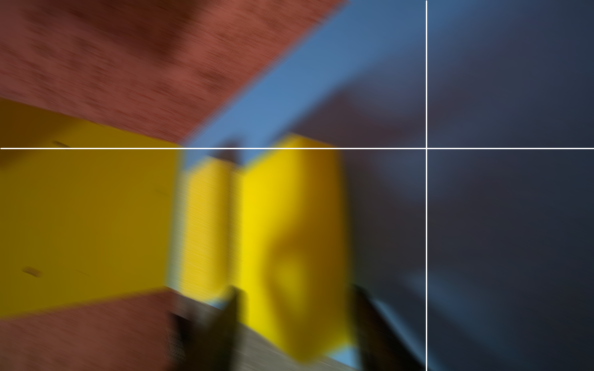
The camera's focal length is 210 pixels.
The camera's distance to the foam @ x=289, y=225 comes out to 9.9 cm.
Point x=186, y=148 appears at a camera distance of 31.6 cm.
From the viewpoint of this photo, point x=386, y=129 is 10.8 cm away.
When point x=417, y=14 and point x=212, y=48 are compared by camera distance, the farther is point x=212, y=48.
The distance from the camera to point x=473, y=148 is 8.2 cm.
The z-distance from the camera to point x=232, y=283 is 17.6 cm.
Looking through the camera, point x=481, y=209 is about 7.8 cm away.
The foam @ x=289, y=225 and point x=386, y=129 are 6.7 cm apart.
